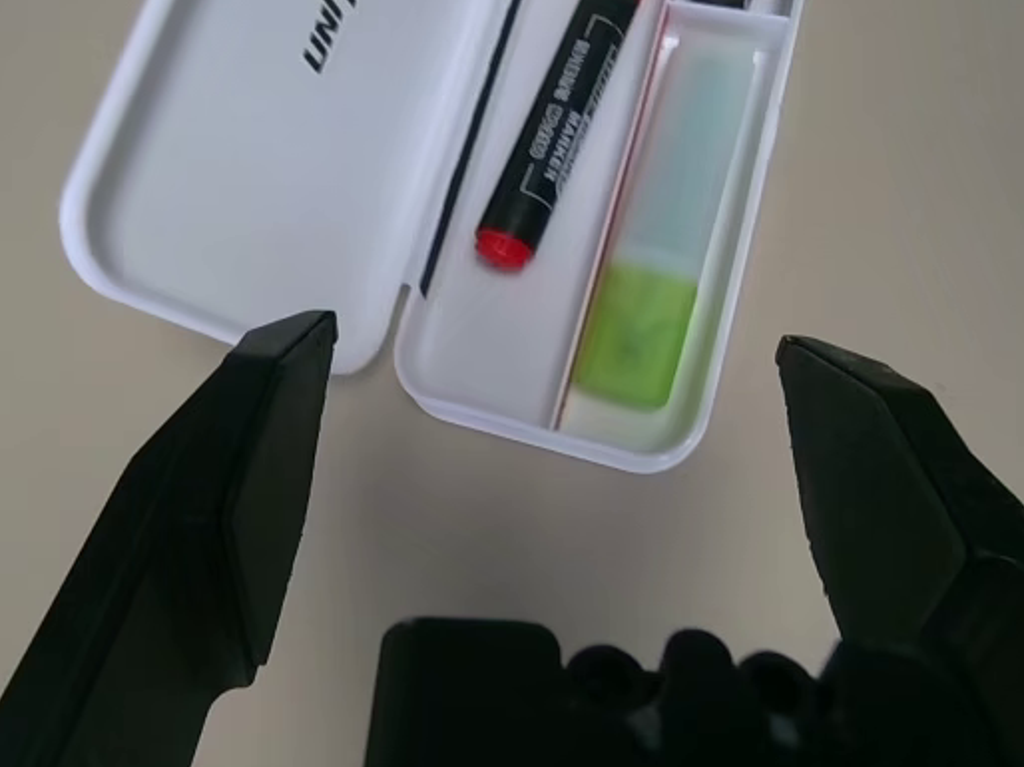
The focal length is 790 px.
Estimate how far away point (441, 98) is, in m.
0.234
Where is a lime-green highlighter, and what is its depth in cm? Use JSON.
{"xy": [646, 293], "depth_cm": 20.9}
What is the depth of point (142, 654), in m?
0.071
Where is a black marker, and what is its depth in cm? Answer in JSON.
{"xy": [509, 238], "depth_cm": 21.8}
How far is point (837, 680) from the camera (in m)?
0.061
